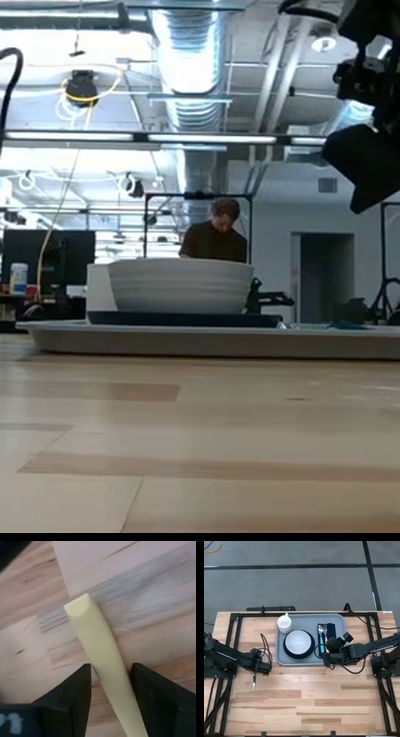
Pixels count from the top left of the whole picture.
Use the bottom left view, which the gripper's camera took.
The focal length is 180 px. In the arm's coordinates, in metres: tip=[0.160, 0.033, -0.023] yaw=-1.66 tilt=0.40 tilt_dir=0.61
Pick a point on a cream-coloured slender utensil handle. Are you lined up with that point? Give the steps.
Cream-coloured slender utensil handle: pixel (99, 644)
Going straight down, the gripper lands at: (114, 671)
Error right in the picture: about -0.009 m
Error up in the picture: about 0.017 m
Picture right, in the arm's axes = (cos(yaw), sin(yaw)) = (cos(-1.66), sin(-1.66)) = (-0.089, -0.996)
Picture up, in the arm's axes = (-sin(yaw), cos(yaw)) = (0.996, -0.089)
Move = error right * picture right + error up * picture up = -0.009 * (-0.089, -0.996) + 0.017 * (0.996, -0.089) = (0.018, 0.007) m
Target = tip + move = (0.160, 0.033) + (0.018, 0.007) = (0.178, 0.040) m
Distance to move = sqrt(0.018^2 + 0.007^2) = 0.019 m
Lined up (within 0.02 m)? 0.019 < 0.02, so yes
